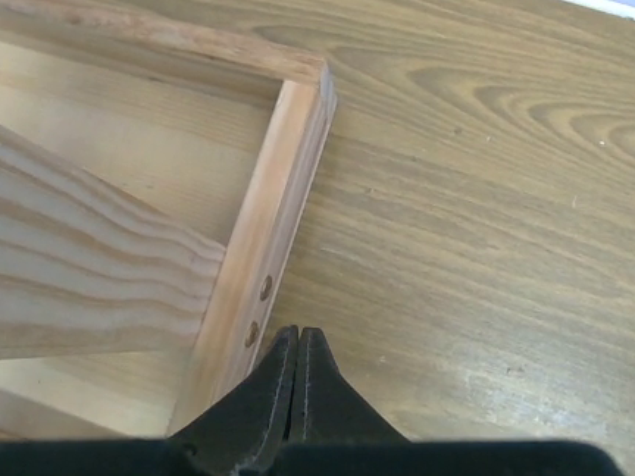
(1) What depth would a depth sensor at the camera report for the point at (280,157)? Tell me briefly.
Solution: About 259 millimeters.
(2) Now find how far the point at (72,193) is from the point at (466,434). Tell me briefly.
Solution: Somewhere around 210 millimeters.
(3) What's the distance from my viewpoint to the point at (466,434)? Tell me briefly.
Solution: 275 millimeters, roughly.
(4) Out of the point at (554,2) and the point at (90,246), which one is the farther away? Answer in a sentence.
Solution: The point at (554,2) is the more distant one.
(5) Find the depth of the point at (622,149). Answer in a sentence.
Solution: I'd estimate 290 millimeters.
